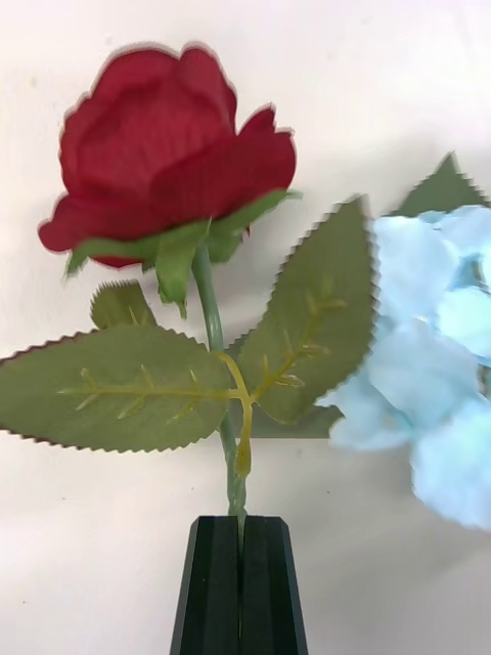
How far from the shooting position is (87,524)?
197 millimetres

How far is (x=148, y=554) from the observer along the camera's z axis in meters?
0.202

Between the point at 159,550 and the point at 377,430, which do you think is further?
the point at 159,550

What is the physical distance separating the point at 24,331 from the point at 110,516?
0.101 m

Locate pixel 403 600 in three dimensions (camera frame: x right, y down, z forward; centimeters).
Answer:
(9.0, 15.4, 22.3)

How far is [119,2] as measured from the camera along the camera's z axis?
19.0 centimetres

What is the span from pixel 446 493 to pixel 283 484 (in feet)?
0.327

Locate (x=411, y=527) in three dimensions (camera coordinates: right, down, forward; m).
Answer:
(0.094, 0.112, 0.222)

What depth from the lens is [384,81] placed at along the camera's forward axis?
0.210 metres

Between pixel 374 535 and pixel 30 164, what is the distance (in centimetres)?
26.0

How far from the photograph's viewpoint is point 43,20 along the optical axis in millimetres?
185

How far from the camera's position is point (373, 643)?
22.2 cm

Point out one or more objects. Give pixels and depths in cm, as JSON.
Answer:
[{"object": "blue flower", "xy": [440, 400], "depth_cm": 12.7}]

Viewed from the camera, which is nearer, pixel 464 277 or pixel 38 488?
pixel 464 277

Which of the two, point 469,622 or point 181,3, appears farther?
point 469,622

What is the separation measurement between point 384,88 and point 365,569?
260 millimetres

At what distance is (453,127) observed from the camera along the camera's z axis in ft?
0.710

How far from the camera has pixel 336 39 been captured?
0.205m
